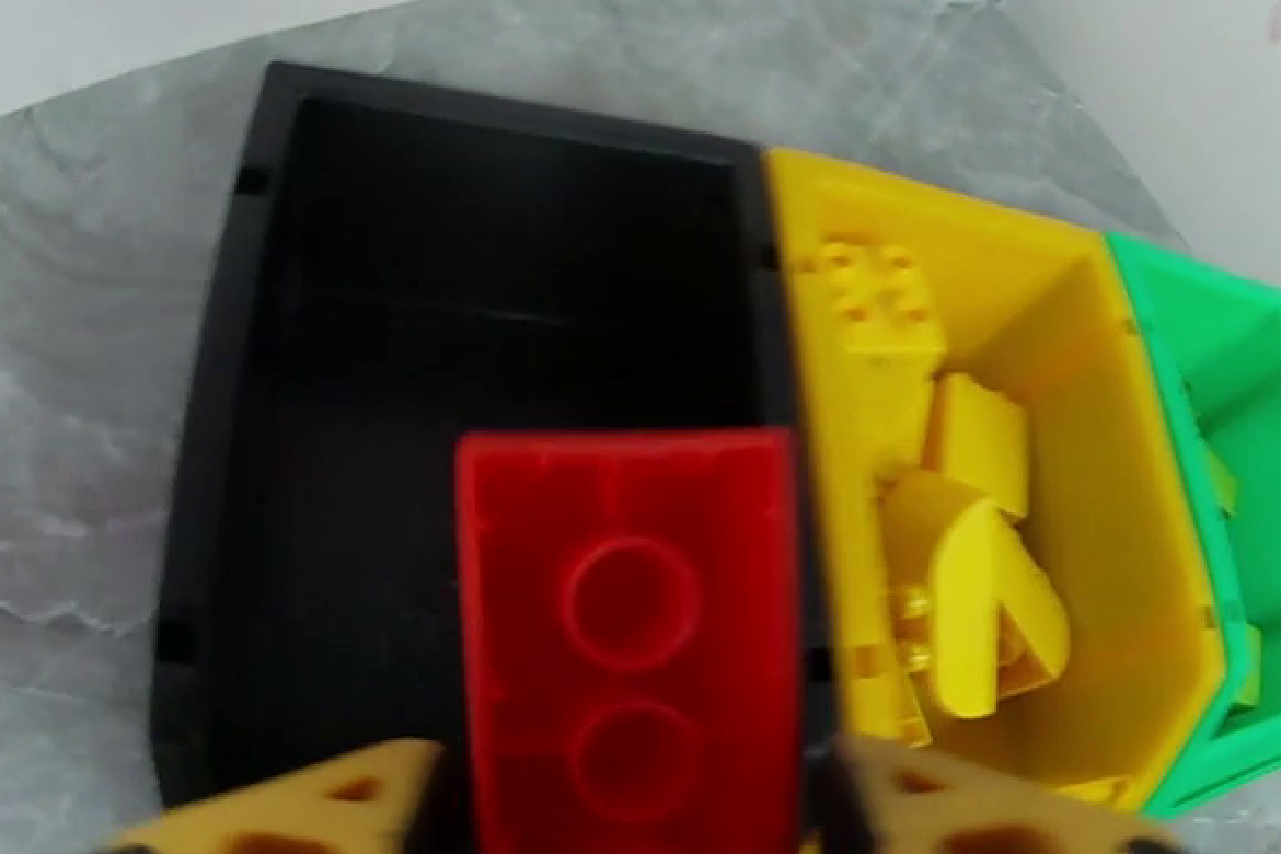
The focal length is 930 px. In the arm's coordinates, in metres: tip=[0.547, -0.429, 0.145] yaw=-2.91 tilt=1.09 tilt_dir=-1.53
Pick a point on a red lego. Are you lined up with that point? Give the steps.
Red lego: at (627, 620)
Where the gripper would land if it went straight down: (666, 774)
Error right in the picture ≈ -0.009 m
Error up in the picture ≈ 0.013 m
Picture right, in the arm's axes = (cos(yaw), sin(yaw)) = (cos(-2.91), sin(-2.91)) = (-0.973, -0.230)
Picture up, in the arm's axes = (-sin(yaw), cos(yaw)) = (0.230, -0.973)
Move = error right × picture right + error up × picture up = -0.009 × (-0.973, -0.230) + 0.013 × (0.230, -0.973) = (0.012, -0.011) m
Target = tip + move = (0.547, -0.429) + (0.012, -0.011) = (0.559, -0.440) m
Length of the move = √(0.012² + (-0.011)²) = 0.016 m
Lined up (within 0.02 m)? 0.016 < 0.02, so yes
